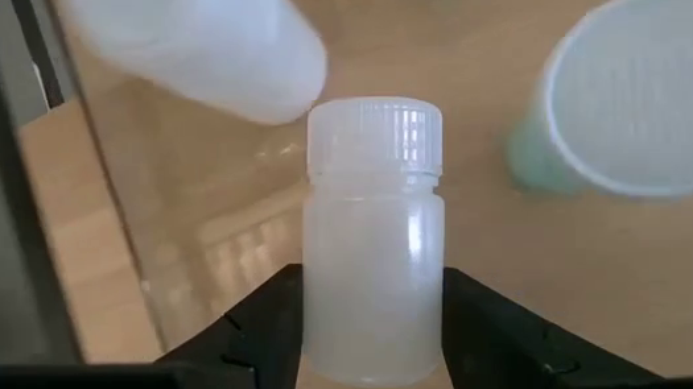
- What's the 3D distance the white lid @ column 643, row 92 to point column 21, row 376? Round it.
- 7 cm.
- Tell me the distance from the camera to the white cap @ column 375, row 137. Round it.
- 9 cm.
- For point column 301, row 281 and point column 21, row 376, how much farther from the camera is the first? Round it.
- 6 cm.
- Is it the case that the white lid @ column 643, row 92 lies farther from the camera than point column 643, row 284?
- No.
